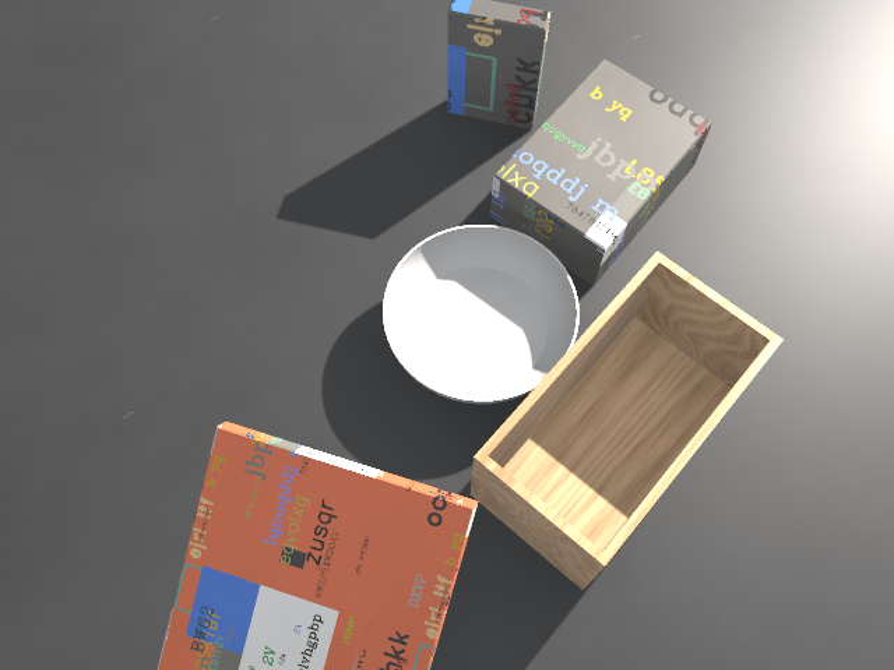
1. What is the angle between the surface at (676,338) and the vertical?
1 deg.
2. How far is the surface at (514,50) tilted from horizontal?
90 deg.
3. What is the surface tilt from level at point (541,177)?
0 deg.
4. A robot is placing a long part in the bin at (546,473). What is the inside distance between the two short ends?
10.1 centimetres.
